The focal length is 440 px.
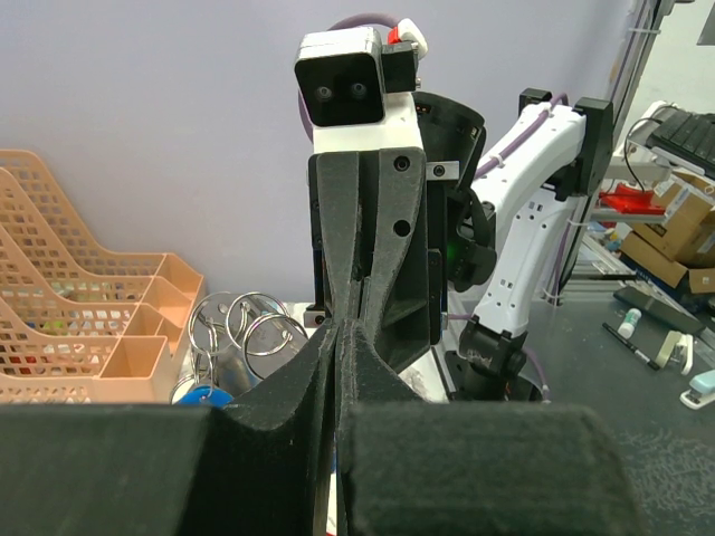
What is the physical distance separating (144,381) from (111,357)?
0.223 ft

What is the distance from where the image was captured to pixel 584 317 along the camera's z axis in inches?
35.31

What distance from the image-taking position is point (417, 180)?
0.203m

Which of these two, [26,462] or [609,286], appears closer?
[26,462]

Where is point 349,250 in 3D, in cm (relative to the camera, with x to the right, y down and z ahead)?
(-0.6, -1.0, 19.6)

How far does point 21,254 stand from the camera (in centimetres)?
61.4

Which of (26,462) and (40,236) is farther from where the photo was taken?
(40,236)

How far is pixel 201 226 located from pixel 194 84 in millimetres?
246

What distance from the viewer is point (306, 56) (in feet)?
0.686

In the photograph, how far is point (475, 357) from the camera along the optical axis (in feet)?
1.993

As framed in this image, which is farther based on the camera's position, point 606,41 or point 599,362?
point 599,362

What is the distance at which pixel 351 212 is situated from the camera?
0.205 m

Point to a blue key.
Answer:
[207, 394]

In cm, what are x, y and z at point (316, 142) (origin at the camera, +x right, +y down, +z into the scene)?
(-2.3, -6.8, 22.6)

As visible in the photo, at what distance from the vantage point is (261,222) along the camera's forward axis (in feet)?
2.672

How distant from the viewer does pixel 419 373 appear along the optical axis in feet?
2.368

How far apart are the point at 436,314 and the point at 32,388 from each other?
55.4 cm

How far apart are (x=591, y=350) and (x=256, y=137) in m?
0.712
